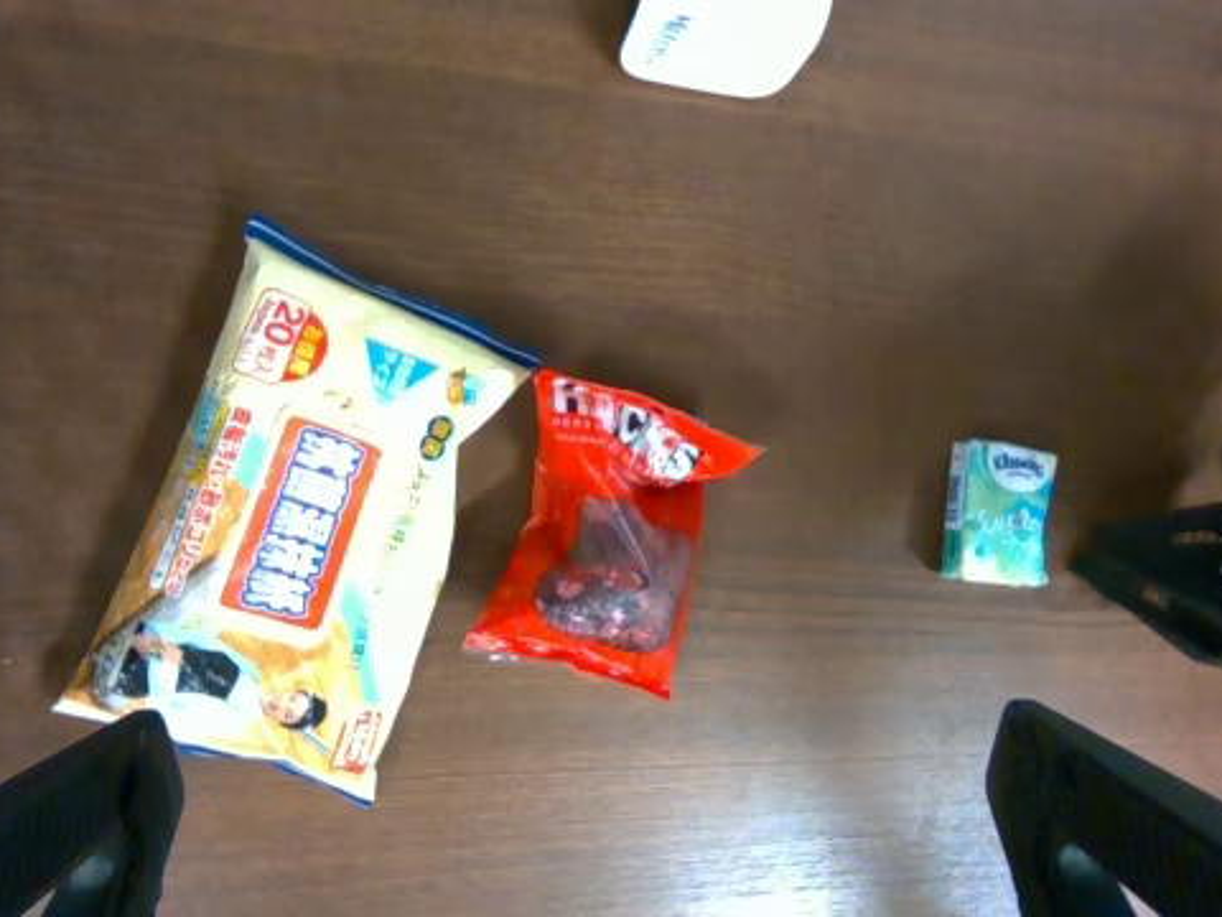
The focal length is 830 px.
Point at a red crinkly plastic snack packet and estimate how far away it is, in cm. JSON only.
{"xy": [591, 599], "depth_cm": 36.1}
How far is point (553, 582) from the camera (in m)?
0.36
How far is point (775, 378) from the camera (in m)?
0.44
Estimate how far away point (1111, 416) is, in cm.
49.2
